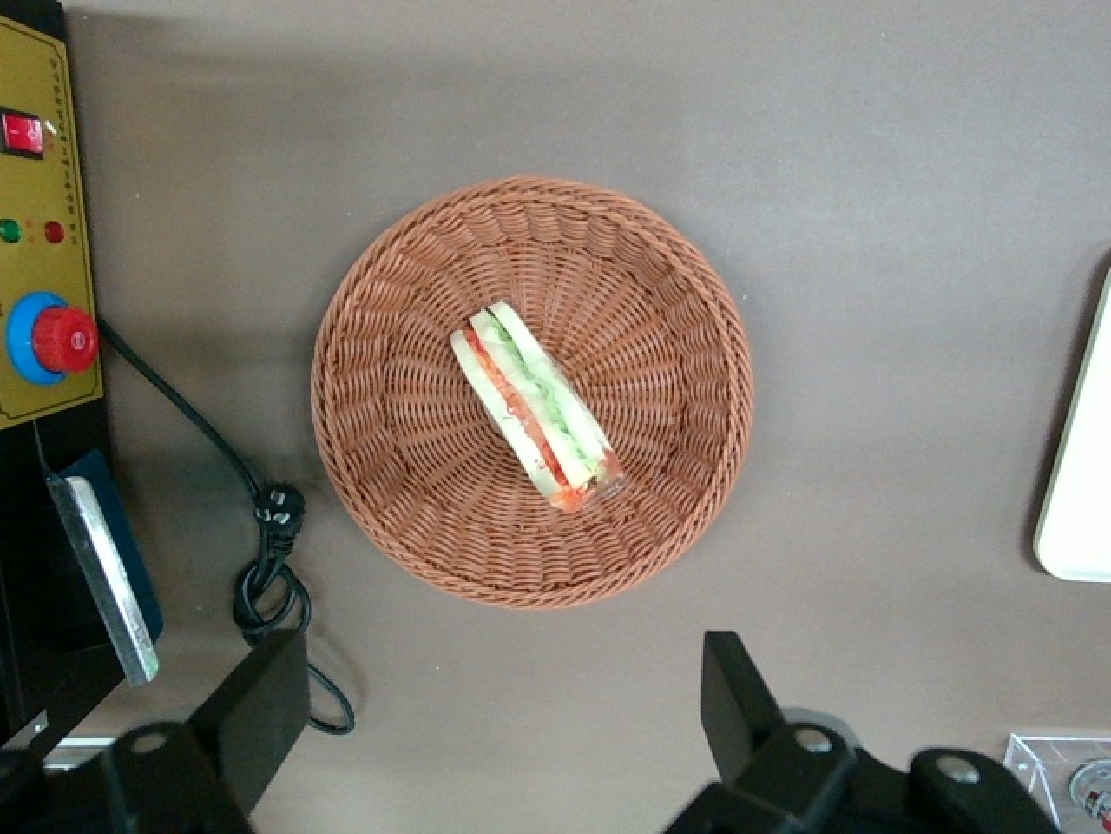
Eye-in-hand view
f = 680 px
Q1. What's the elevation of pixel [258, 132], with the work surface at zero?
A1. 0.000 m.

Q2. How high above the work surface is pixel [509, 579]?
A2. 0.043 m.

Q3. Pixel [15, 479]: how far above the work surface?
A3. 0.104 m.

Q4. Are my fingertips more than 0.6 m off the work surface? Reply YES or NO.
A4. NO.

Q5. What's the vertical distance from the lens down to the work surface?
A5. 0.488 m.

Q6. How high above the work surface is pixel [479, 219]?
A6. 0.036 m.

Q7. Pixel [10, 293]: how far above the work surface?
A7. 0.086 m.

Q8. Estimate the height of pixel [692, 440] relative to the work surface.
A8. 0.022 m.

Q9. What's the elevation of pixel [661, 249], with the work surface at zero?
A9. 0.049 m.

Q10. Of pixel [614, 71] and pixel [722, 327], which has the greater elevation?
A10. Pixel [722, 327].

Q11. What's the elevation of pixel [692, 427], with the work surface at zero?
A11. 0.019 m.

